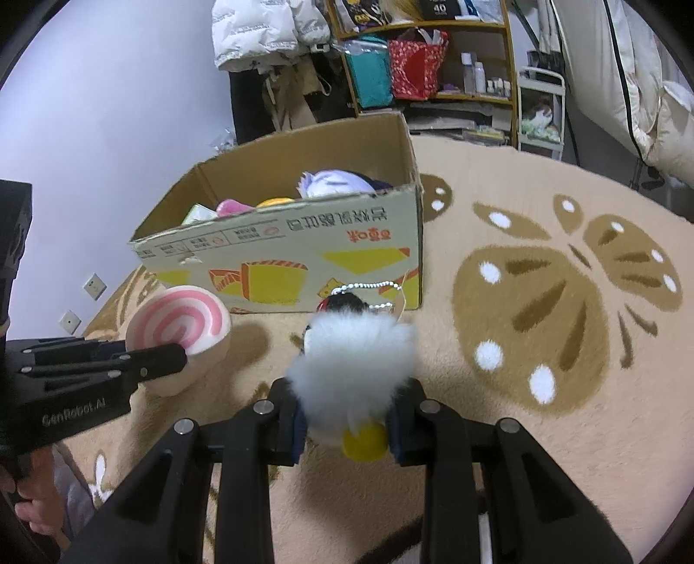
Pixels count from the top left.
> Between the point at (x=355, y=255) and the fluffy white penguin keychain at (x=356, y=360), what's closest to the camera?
fluffy white penguin keychain at (x=356, y=360)
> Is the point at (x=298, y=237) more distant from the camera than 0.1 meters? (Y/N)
Y.
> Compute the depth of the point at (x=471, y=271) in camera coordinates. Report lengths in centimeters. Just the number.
21.4
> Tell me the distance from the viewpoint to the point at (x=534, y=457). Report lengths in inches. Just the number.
1.9
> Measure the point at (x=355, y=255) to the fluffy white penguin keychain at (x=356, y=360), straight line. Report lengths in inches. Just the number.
3.7
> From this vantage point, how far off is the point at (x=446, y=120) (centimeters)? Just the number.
90.9
